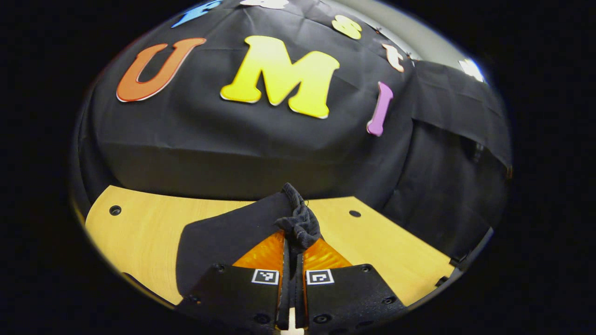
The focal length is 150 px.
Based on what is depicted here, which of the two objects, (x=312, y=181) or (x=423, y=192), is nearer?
(x=312, y=181)

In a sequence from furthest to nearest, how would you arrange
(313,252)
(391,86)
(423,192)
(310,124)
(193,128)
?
(423,192)
(391,86)
(310,124)
(193,128)
(313,252)

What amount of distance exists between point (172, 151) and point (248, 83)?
0.321 meters

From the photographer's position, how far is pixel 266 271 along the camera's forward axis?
0.202 ft

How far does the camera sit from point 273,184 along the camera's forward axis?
0.507 metres

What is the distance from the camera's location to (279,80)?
371 mm

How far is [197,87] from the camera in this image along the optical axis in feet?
0.921

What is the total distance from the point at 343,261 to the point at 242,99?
44.9cm

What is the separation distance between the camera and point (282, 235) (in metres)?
0.120

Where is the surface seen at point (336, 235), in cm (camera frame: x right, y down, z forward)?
(12.6, 23.6, 42.7)

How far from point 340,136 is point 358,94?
22.5 centimetres

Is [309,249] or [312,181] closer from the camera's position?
[309,249]

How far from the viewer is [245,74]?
328mm

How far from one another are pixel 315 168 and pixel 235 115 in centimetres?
35.2

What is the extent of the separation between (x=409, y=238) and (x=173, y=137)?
3.309 feet

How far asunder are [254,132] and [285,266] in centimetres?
40.3

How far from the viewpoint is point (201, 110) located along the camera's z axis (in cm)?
31.5

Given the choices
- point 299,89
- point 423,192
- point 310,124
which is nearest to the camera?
point 299,89

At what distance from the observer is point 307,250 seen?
3.66 inches

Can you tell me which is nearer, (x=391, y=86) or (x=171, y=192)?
(x=171, y=192)

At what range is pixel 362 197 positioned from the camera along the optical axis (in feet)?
2.781

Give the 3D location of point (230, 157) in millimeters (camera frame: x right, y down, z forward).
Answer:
(-197, -42, 404)

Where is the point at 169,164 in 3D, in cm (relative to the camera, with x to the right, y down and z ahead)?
(-39.3, -2.0, 33.1)
